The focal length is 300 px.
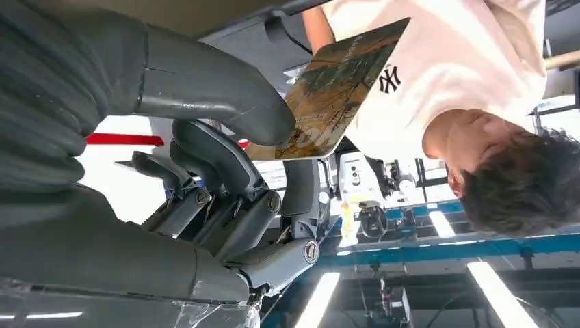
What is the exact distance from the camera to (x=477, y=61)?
1.962 feet

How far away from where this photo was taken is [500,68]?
1.953 feet

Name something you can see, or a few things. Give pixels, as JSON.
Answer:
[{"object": "person", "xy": [451, 75]}, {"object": "card", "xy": [338, 92]}]

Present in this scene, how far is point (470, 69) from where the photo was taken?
23.69 inches

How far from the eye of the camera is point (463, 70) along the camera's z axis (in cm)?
60.3
